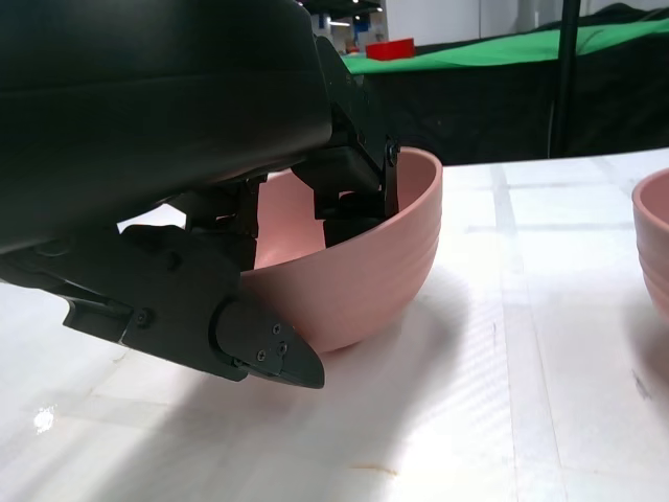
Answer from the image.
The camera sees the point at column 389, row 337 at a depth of 18 centimeters.
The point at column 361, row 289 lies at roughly 13 centimeters from the camera.
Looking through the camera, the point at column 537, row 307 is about 19 centimeters away.
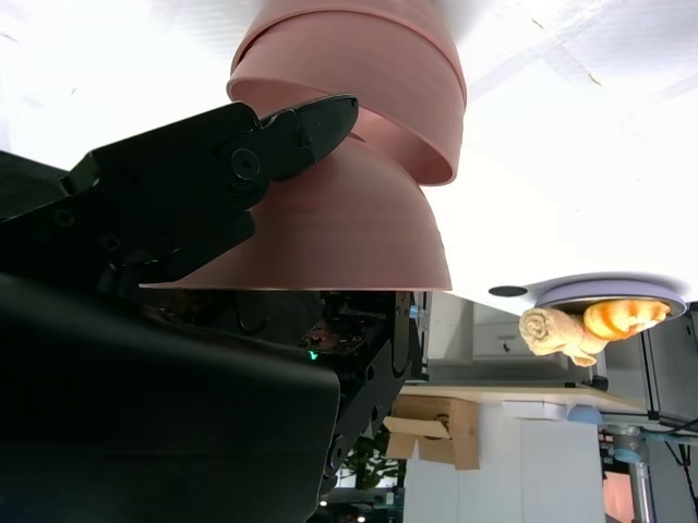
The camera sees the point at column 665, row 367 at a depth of 159 centimeters.
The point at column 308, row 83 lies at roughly 15 centimeters from the camera.
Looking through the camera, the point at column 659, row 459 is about 238 centimeters away.
